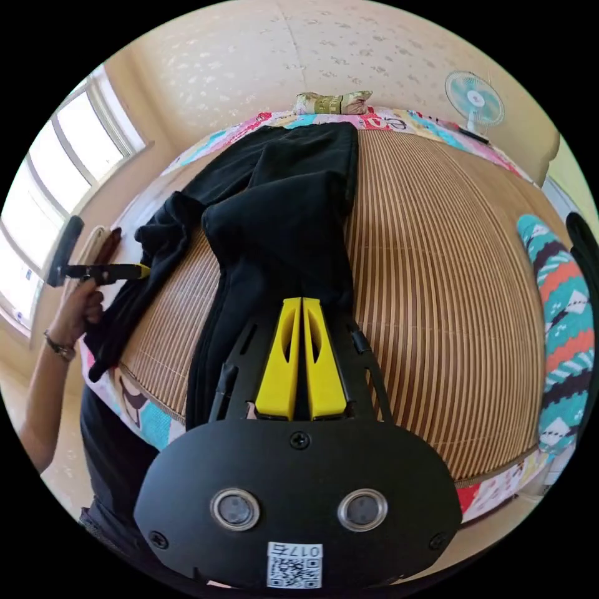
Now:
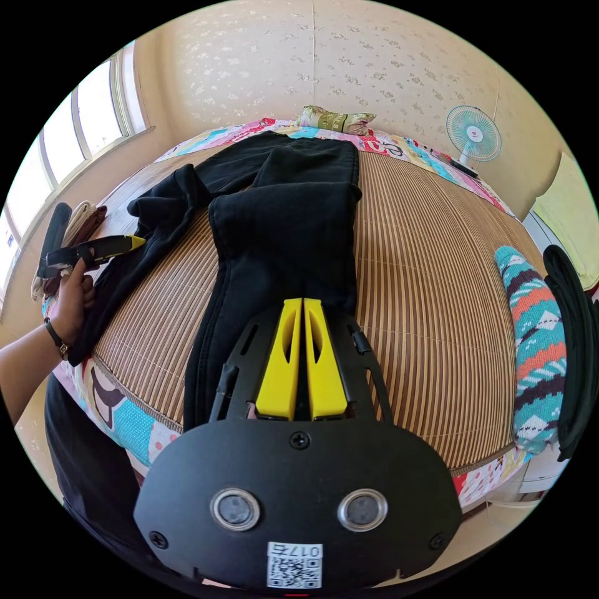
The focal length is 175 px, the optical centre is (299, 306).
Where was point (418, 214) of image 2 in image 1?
[427, 189]
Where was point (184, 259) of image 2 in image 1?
[191, 270]
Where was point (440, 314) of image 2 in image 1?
[455, 301]
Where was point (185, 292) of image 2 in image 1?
[193, 302]
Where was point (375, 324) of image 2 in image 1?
[376, 318]
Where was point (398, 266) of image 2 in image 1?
[403, 250]
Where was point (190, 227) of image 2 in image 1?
[195, 238]
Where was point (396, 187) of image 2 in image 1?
[400, 163]
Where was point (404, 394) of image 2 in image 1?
[409, 395]
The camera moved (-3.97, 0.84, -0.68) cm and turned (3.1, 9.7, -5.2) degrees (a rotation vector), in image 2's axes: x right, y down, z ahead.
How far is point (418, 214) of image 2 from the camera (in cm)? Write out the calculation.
In image 1: (427, 189)
Lens distortion: too large to triangulate
Estimated depth ~ 31.7 cm
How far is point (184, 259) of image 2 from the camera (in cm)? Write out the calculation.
In image 1: (191, 270)
Lens distortion: too large to triangulate
Estimated depth ~ 25.1 cm
